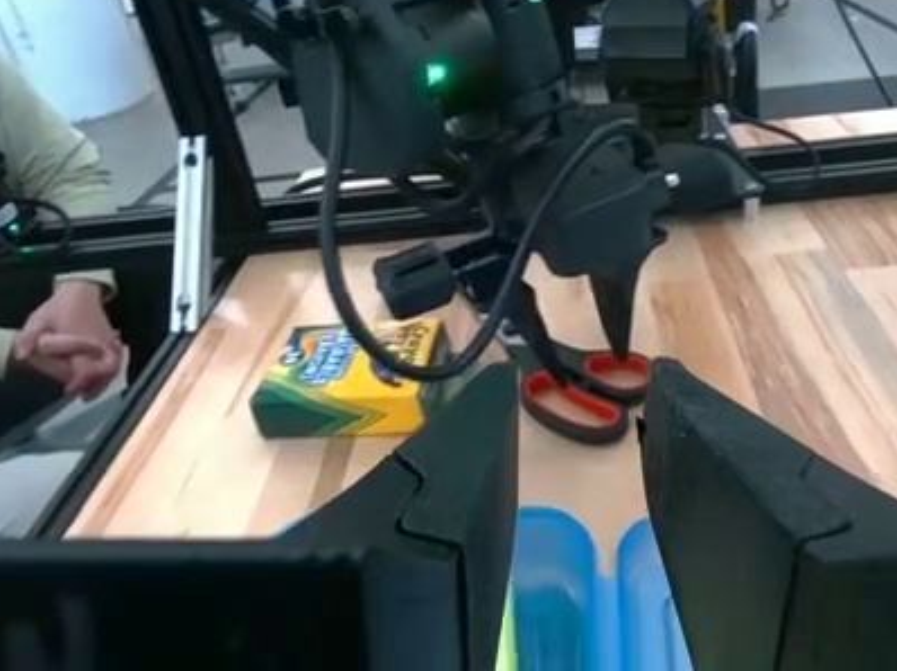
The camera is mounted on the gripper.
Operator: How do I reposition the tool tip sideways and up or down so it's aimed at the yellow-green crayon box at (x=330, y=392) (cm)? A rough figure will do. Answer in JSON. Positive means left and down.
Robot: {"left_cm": 11, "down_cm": 15}
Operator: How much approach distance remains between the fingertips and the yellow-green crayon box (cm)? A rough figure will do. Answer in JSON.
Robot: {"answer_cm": 26}
